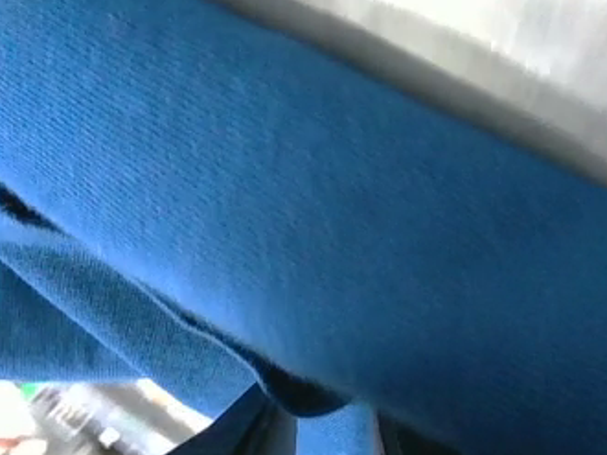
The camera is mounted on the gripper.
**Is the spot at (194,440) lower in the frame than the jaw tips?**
yes

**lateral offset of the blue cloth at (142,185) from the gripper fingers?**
2.1 cm left

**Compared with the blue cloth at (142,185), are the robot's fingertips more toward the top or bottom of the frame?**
bottom

